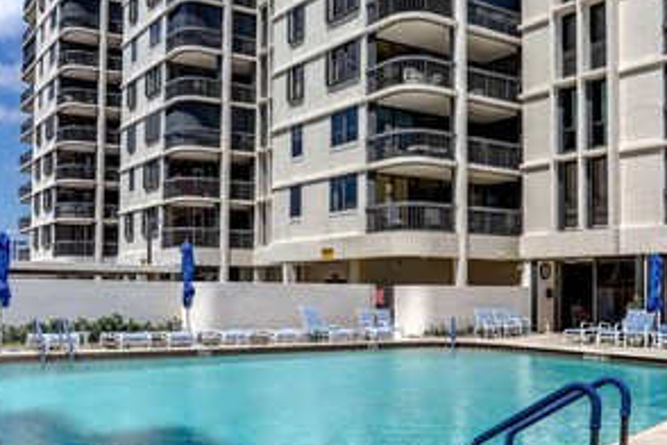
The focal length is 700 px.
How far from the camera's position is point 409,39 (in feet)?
92.6

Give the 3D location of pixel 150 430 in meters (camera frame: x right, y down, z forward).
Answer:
(-2.54, 2.88, 9.38)

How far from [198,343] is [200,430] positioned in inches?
379

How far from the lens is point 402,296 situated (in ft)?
78.4

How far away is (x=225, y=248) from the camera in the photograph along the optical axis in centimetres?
3475

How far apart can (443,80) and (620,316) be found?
10495mm

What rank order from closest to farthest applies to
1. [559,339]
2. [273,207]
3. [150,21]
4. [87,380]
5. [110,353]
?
[87,380], [110,353], [559,339], [273,207], [150,21]

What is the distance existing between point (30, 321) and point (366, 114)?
46.7 ft

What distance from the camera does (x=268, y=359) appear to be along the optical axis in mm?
17553

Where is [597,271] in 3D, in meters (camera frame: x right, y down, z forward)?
(8.95, 1.75, 24.95)

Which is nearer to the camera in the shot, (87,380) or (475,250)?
(87,380)

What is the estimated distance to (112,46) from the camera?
44758mm

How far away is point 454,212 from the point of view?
26335 mm

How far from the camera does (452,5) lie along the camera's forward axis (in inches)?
1078

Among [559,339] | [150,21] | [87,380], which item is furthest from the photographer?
[150,21]

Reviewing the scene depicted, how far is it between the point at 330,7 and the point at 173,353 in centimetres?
1751

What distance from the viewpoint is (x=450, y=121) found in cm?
2742

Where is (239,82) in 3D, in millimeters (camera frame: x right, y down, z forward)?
(-5037, -7195, 37057)

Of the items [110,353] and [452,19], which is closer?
[110,353]

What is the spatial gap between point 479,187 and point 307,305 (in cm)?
905

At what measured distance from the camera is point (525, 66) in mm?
27850

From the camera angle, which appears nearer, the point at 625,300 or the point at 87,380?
the point at 87,380

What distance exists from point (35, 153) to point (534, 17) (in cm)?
3632
